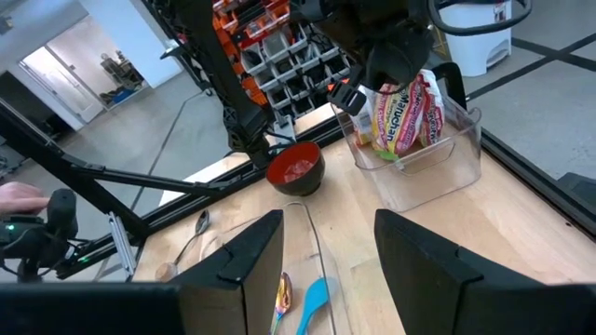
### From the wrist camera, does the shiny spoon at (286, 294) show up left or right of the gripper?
left

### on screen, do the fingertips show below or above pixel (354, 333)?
above

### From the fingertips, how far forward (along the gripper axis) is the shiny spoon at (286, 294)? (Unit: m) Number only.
0.230

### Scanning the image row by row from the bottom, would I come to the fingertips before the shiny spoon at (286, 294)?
no

